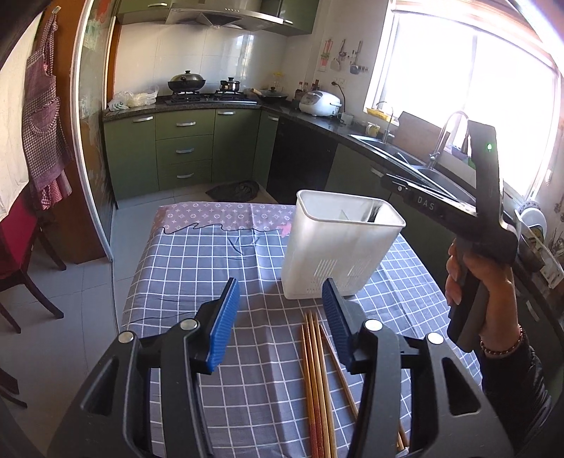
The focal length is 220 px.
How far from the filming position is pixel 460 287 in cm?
15.5

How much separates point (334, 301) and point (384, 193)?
3.223 feet

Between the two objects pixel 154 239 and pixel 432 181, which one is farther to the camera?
pixel 432 181

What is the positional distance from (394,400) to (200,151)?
182.6 cm

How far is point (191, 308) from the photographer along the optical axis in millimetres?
280

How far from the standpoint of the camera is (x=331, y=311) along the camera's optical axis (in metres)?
0.093

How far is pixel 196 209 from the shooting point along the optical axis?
1.521 ft

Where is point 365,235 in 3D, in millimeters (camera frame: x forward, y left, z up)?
(247, -102, -6)

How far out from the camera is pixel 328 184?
1.244 metres

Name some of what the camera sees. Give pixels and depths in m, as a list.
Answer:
- grey-blue checked tablecloth [197, 268]: 0.339 m
- white rectangular plastic utensil holder [338, 247]: 0.255 m

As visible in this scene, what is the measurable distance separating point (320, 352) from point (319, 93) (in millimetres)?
1722

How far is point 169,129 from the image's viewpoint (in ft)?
4.345

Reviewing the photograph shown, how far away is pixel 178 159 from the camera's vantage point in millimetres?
1529

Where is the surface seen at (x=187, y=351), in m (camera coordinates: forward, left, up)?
(0.060, 0.031, -0.041)

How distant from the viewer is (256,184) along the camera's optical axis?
80.89 inches

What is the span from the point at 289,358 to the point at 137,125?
164.7 centimetres

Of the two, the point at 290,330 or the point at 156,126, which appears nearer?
the point at 290,330
